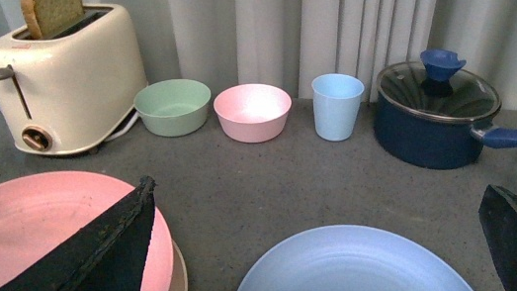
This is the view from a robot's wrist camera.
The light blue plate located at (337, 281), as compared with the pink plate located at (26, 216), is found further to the right in the image.
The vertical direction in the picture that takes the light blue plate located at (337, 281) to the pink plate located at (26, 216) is up.
